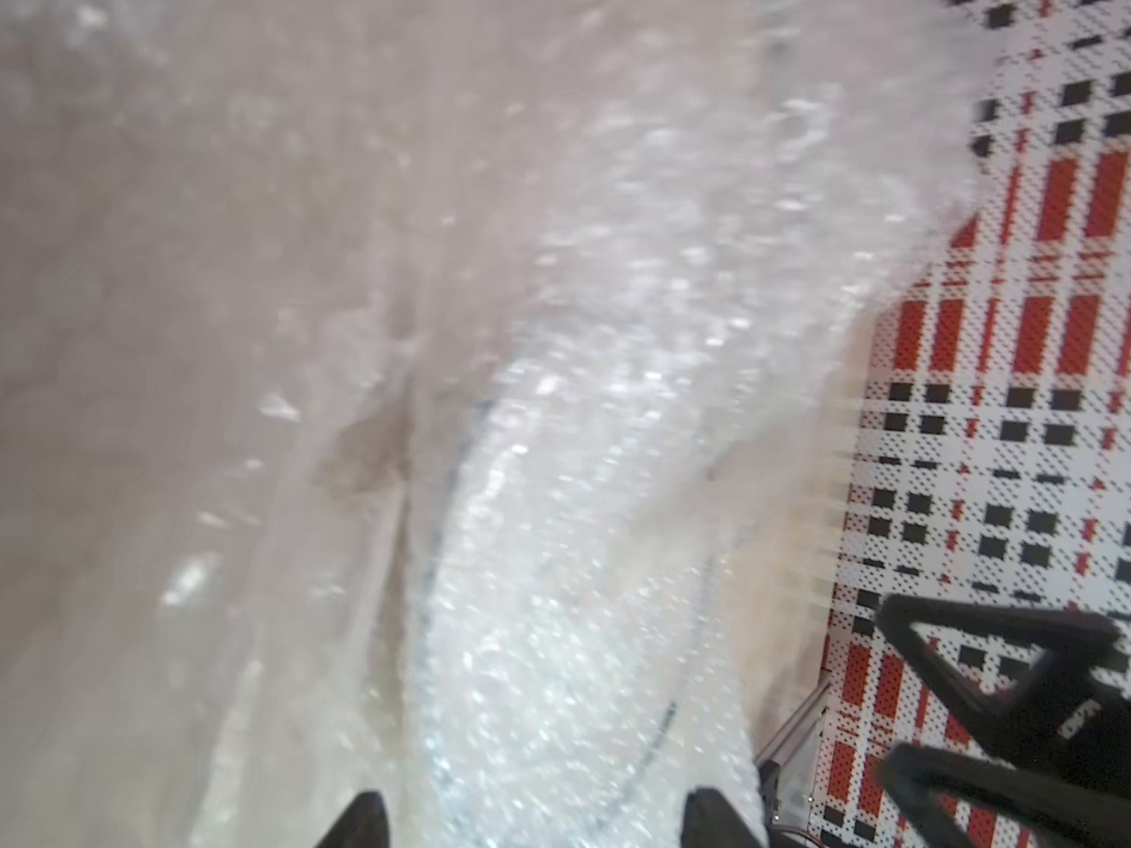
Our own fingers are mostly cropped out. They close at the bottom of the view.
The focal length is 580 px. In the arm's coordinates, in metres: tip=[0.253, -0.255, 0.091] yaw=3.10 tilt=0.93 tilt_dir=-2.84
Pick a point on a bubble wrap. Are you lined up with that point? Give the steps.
Bubble wrap: at (276, 345)
Where the gripper would land if lowered straight down: (289, 674)
Offset right in the image ≈ 0.001 m
Offset up in the image ≈ 0.074 m
Image right, in the arm's axes = (cos(yaw), sin(yaw)) = (cos(3.10), sin(3.10)) = (-0.999, 0.042)
Image up, in the arm's axes = (-sin(yaw), cos(yaw)) = (-0.042, -0.999)
Move = offset right × image right + offset up × image up = 0.001 × (-0.999, 0.042) + 0.074 × (-0.042, -0.999) = (-0.004, -0.074) m
New position = tip + move = (0.253, -0.255) + (-0.004, -0.074) = (0.249, -0.329) m
Distance to move = √((-0.004)² + (-0.074)²) = 0.074 m
Lined up (within 0.02 m)? 0.074 ≥ 0.02, so no
